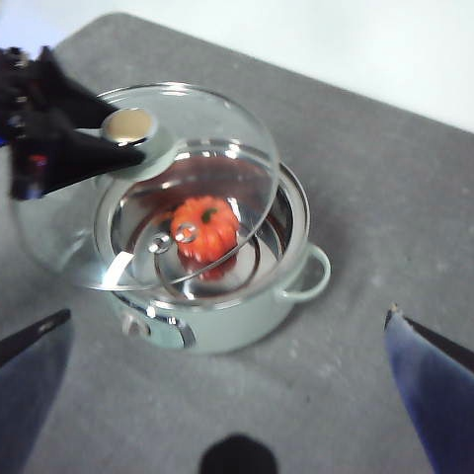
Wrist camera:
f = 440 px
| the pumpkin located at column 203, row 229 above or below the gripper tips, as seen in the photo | above |
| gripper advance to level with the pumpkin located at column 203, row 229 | 36.0 cm |
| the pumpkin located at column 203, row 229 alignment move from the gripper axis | left by 3.0 cm, down by 10.5 cm |
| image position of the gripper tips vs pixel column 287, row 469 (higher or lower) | higher |
